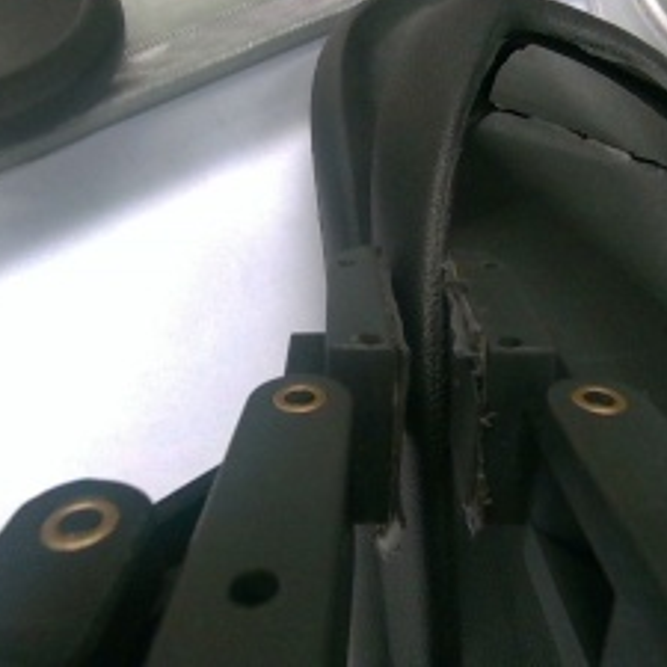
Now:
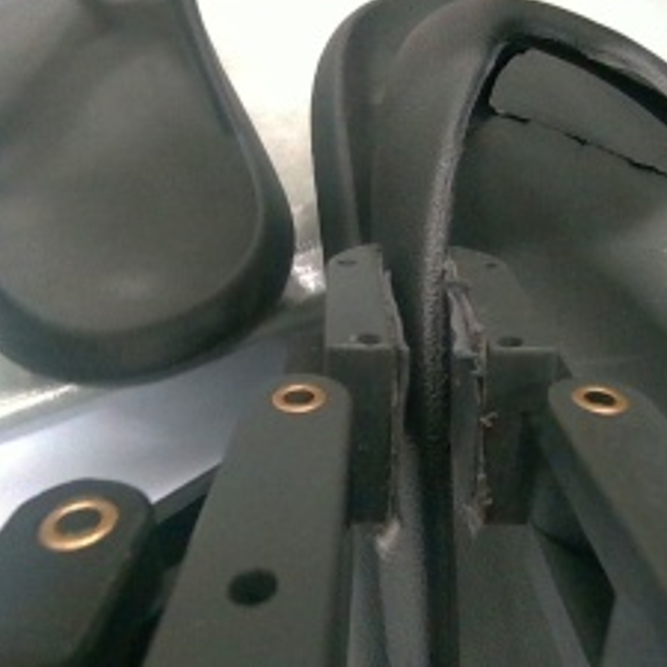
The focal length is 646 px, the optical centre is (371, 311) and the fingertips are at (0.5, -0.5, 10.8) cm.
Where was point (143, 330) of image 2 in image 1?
out of view
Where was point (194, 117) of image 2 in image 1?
out of view
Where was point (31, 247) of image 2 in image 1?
out of view
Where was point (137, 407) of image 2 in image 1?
[15, 186]
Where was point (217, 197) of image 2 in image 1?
out of view
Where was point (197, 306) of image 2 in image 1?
[34, 68]
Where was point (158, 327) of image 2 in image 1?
[2, 85]
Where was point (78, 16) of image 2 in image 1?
out of view
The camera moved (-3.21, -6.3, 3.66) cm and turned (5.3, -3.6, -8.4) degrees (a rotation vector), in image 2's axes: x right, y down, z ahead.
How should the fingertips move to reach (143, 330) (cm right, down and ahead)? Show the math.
Same point in image 1: out of view, so can't triangulate
Depth ≈ 15.2 cm
Right of the camera = (x - centre x) × depth / focal length = (143 - 371) × 15.2 / 646 = -5.4 cm
Down from the camera = (y - centre y) × depth / focal length = (330 - 311) × 15.2 / 646 = 0.4 cm
Offset = (right, down, depth) - fingertips = (-5.4, 0.4, 15.2) - (0.5, -0.5, 10.8) = (-5.9, 0.9, 4.4) cm
Would the fingertips close on that exact spot? no
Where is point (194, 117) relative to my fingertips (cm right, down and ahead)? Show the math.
Same point in image 1: out of view, so can't triangulate
Depth ≈ 20.2 cm
Right of the camera = (x - centre x) × depth / focal length = (194 - 371) × 20.2 / 646 = -5.5 cm
Down from the camera = (y - centre y) × depth / focal length = (117 - 311) × 20.2 / 646 = -6.1 cm
Offset = (right, down, depth) - fingertips = (-5.5, -6.1, 20.2) - (0.5, -0.5, 10.8) = (-6.0, -5.6, 9.4) cm
Would the fingertips close on that exact spot? no
